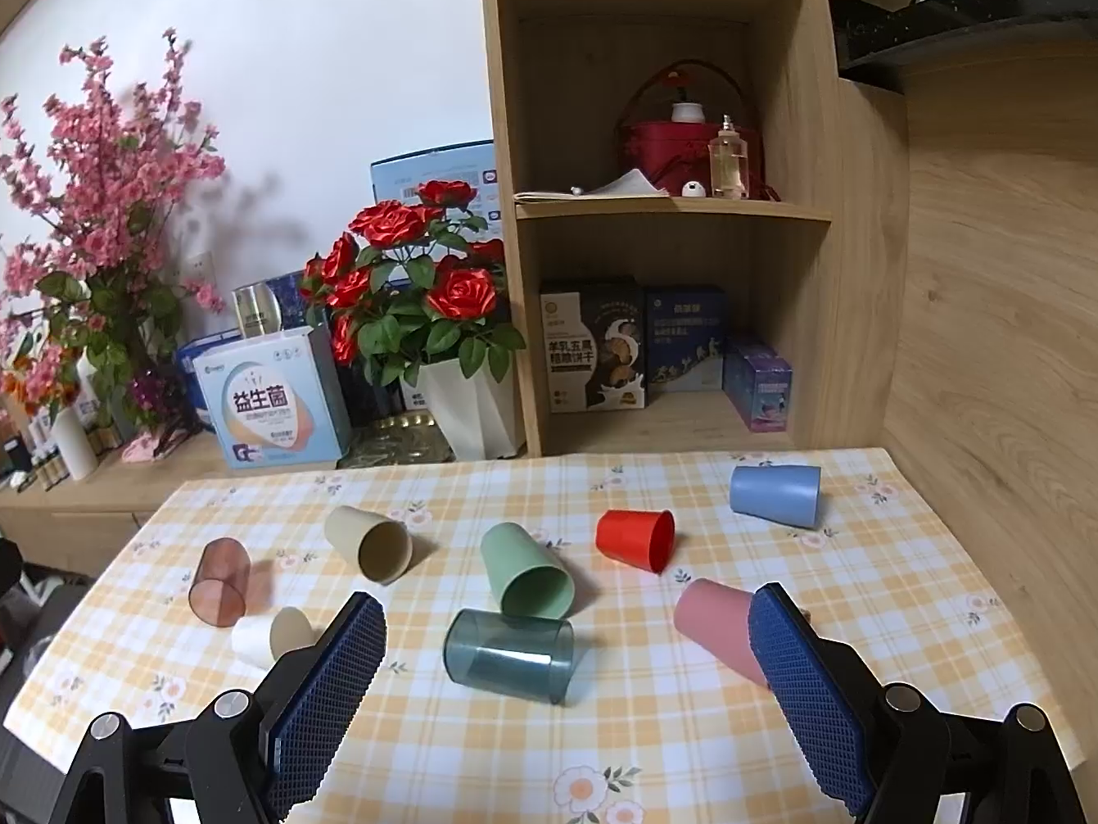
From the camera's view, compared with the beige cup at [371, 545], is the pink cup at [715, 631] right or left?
Right.

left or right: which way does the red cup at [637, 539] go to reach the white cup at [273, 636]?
Left.

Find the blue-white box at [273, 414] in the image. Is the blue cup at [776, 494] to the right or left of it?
Right.

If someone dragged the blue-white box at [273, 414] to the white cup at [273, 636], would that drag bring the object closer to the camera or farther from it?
Closer.

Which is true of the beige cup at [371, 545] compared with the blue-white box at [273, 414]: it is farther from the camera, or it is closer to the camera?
Closer.

